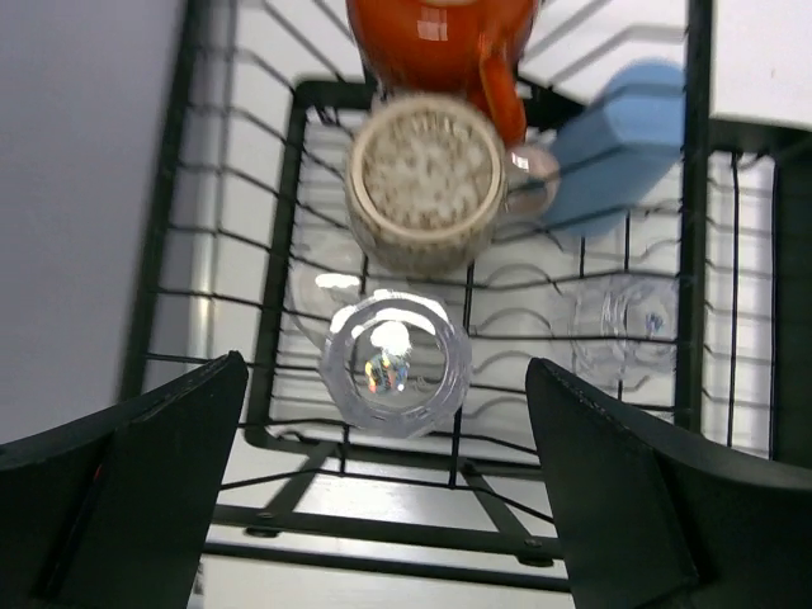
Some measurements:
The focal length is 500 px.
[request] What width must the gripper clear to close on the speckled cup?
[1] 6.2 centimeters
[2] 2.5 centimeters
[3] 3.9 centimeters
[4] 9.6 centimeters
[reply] [1] 6.2 centimeters
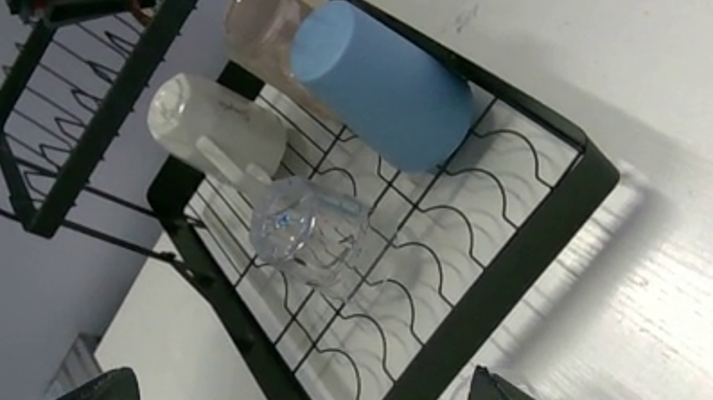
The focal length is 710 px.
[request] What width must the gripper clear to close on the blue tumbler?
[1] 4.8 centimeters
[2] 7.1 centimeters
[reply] [2] 7.1 centimeters
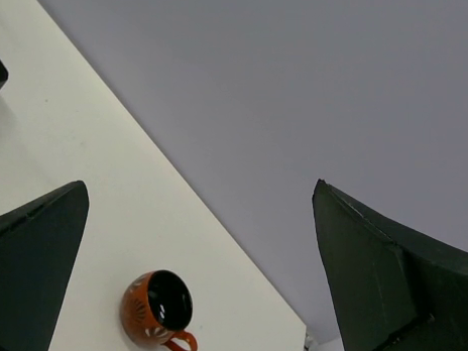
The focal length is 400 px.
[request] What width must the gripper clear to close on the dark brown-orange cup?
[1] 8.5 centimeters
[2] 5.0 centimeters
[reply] [1] 8.5 centimeters
